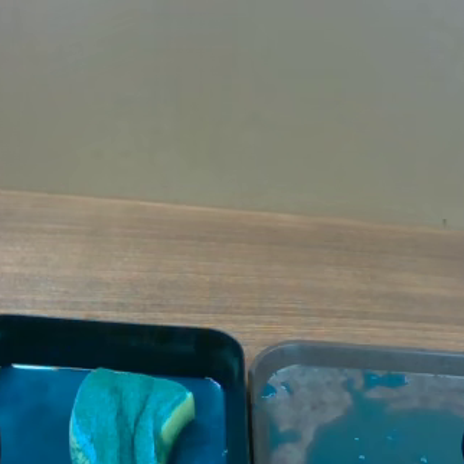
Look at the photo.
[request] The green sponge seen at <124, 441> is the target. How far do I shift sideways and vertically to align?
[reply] 6 centimetres left, 13 centimetres down
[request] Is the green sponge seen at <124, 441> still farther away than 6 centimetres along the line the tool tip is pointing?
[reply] yes
